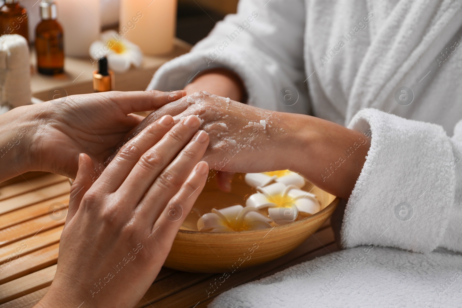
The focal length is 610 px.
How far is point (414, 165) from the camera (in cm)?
60.8
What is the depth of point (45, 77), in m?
0.939
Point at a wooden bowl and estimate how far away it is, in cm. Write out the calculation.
Position in the image: (244, 241)
Edges: (171, 250), (336, 207)
Size in the image = √((336 - 171)² + (250 - 207)²) = 171 px
Real size ≈ 16.0 cm
Distance = focal length × real size / size in the image = 610 × 16.0 / 171 = 57.1 cm
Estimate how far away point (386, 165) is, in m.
0.603
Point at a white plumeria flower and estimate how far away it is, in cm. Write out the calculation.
Position in the image: (283, 201)
Edges: (247, 199), (320, 205)
Size in the image = √((320 - 247)² + (205 - 199)²) = 73 px
Real size ≈ 7.9 cm
Distance = focal length × real size / size in the image = 610 × 7.9 / 73 = 66.0 cm
